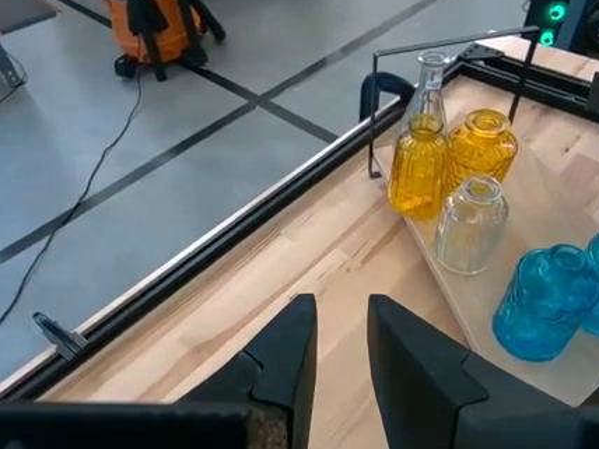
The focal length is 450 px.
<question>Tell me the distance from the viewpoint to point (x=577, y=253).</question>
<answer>Depth: 1.1 feet.</answer>
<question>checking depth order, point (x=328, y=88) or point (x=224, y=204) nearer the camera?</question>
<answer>Pretty sure it's point (x=224, y=204).</answer>
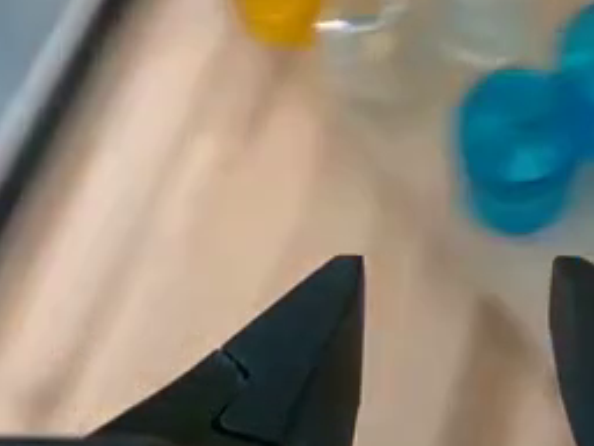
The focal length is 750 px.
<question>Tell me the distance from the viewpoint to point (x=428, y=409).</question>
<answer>Depth: 1.5 feet.</answer>
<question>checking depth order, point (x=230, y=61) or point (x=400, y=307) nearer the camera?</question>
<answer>Pretty sure it's point (x=400, y=307).</answer>
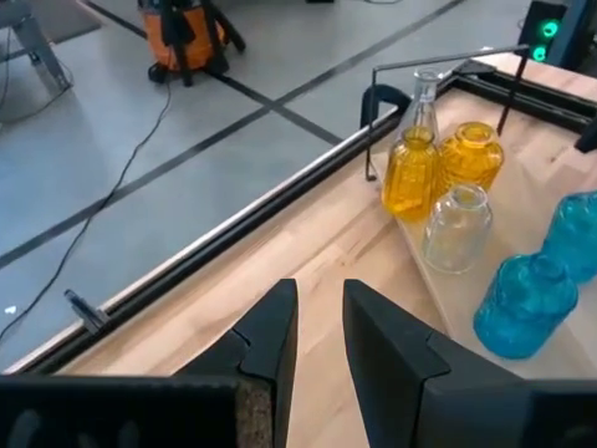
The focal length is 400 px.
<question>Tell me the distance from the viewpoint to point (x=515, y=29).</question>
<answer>Depth: 9.2 feet.</answer>
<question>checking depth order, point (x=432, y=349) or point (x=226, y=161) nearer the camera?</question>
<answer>Pretty sure it's point (x=432, y=349).</answer>
